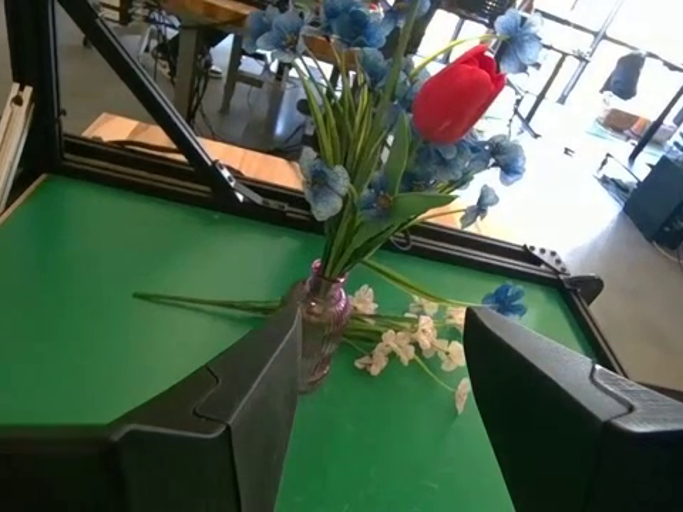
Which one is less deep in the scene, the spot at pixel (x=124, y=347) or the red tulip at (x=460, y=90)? red tulip at (x=460, y=90)
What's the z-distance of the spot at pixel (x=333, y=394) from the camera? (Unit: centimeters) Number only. 43.8
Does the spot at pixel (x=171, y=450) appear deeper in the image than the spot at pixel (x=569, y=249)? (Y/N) N
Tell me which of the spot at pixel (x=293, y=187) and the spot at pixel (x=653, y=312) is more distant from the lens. spot at pixel (x=653, y=312)
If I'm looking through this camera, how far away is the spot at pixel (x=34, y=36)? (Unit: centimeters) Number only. 46.4
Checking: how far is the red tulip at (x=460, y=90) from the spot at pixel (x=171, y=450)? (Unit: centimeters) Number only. 20.0
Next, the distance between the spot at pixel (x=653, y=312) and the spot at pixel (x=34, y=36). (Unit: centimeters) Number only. 283.9
